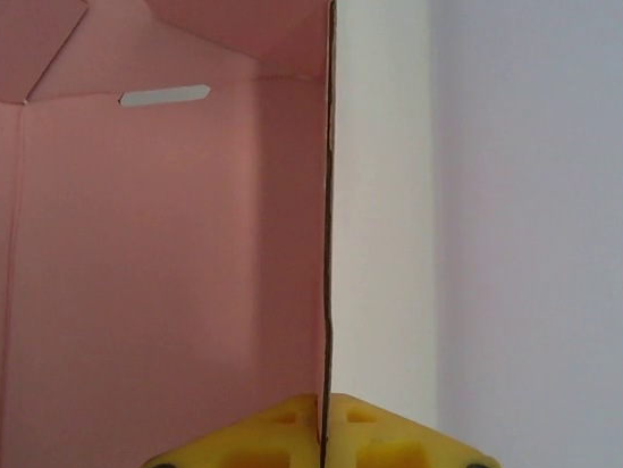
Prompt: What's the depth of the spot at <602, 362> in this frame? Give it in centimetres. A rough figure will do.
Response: 44 cm, roughly.

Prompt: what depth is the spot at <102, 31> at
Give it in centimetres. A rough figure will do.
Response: The depth is 10 cm.

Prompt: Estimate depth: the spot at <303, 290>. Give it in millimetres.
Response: It's 104 mm away.

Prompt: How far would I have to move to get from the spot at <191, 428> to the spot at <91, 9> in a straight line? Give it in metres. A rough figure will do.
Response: Estimated: 0.10 m.

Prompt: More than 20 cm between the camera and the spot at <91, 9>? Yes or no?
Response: no

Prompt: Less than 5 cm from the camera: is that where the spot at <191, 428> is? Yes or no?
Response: no

